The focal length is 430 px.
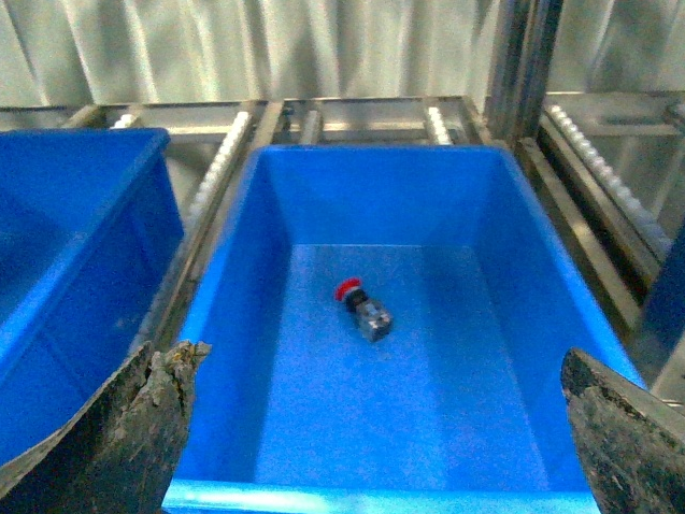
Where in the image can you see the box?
[530, 273]

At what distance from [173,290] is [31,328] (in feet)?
0.820

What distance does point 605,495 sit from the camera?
0.084 m

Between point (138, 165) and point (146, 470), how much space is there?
1.764 ft

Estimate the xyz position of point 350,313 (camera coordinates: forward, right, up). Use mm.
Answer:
(570, 10, -75)

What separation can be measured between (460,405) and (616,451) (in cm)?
41.3

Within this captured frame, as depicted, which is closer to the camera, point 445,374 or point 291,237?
point 445,374

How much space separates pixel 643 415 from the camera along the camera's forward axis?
0.074 meters

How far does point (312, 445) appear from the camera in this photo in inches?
17.29

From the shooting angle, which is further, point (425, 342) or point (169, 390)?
point (425, 342)

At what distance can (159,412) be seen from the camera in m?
0.083

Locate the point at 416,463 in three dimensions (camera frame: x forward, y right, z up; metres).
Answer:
(0.421, 0.074, -0.206)

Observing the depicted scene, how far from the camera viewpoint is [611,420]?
8.1 cm

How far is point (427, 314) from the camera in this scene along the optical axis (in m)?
0.573

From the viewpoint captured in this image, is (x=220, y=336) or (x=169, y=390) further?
(x=220, y=336)

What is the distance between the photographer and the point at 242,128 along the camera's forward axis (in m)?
0.996

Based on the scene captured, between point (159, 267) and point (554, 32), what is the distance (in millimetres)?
876

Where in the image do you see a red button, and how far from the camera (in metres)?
(362,305), 0.551 metres

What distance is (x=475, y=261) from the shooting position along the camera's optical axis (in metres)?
0.655
